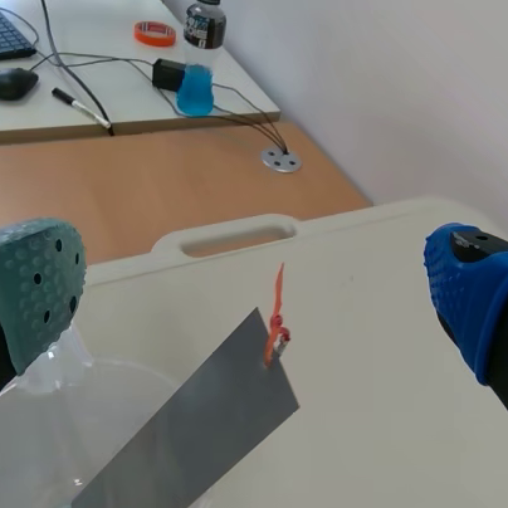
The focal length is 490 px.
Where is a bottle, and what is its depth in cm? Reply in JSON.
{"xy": [205, 29], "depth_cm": 80.6}
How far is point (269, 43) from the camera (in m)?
1.027
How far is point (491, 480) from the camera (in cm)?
29.6
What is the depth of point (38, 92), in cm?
83.8
